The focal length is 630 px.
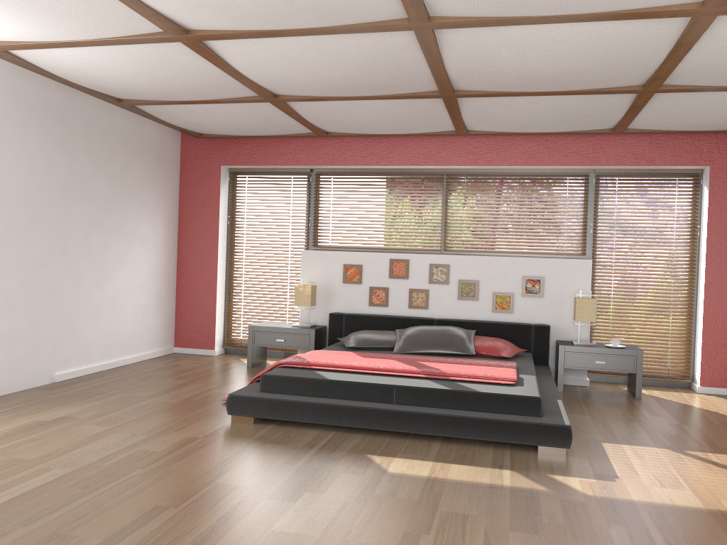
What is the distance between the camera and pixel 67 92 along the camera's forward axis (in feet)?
17.3

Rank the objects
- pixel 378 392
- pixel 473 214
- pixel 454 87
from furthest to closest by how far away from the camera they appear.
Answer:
pixel 473 214
pixel 454 87
pixel 378 392

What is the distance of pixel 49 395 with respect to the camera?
4755 millimetres

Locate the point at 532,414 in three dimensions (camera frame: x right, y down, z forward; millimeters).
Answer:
(1036, 874, 3867)

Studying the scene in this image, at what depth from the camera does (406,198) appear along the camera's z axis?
262 inches

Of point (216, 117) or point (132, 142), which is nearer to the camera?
point (216, 117)

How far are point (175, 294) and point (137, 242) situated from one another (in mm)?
952

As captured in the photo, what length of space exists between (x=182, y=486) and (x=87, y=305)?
316 cm

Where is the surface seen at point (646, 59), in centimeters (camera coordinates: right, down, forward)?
(167, -126, 371)

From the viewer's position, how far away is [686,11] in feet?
9.96

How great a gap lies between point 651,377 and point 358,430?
3445mm

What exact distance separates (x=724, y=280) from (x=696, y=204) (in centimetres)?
77

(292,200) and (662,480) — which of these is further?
(292,200)

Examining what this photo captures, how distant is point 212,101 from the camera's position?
5150 mm

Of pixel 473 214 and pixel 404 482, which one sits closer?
pixel 404 482

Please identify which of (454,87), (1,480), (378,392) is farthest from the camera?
(454,87)

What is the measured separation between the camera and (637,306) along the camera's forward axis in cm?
612

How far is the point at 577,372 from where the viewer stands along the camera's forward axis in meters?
5.99

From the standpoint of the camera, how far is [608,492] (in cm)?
312

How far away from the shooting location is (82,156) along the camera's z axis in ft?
17.9

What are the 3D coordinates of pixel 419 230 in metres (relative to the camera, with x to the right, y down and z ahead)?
(0.60, -0.45, 6.67)

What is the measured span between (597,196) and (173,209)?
447 centimetres

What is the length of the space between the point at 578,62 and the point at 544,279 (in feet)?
8.93
